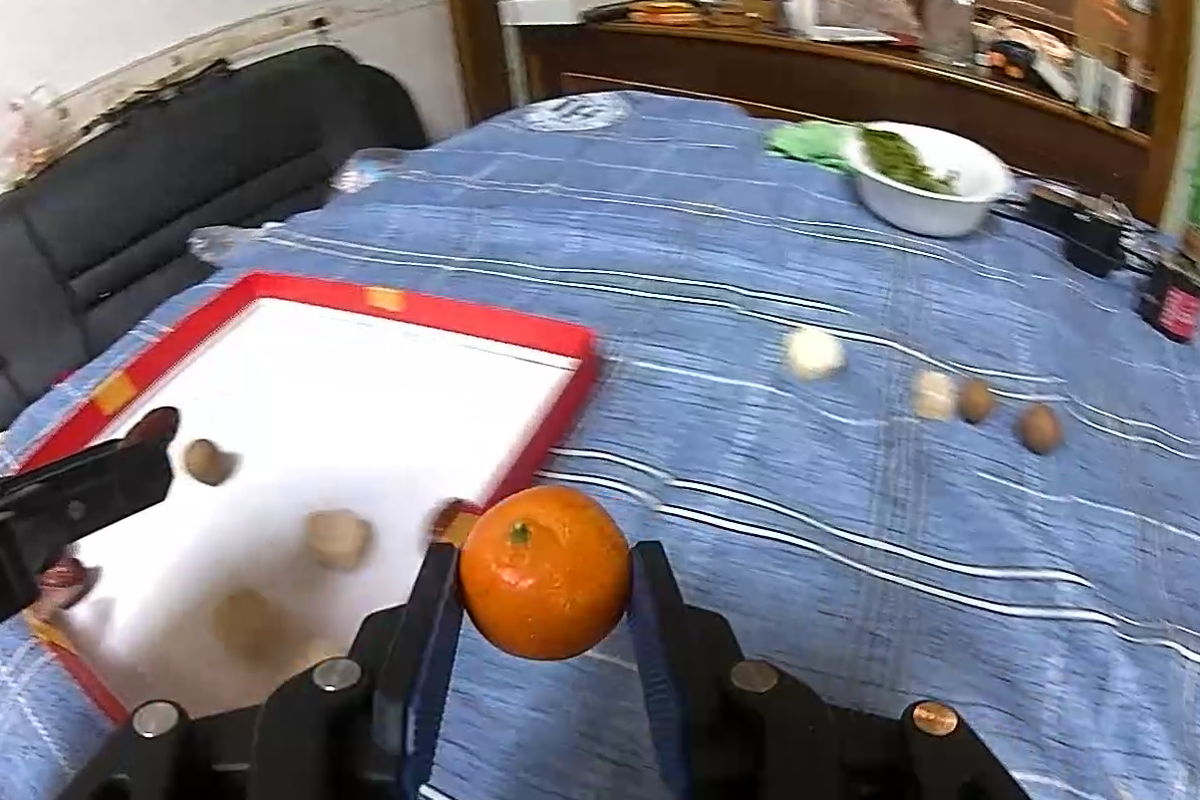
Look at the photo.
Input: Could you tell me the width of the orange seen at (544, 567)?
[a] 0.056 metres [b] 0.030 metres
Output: b
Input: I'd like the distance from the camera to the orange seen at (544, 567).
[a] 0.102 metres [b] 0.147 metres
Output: a
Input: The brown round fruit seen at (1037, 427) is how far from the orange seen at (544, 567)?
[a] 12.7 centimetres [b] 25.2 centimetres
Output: b
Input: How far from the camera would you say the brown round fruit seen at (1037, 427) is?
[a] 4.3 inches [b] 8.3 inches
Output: b
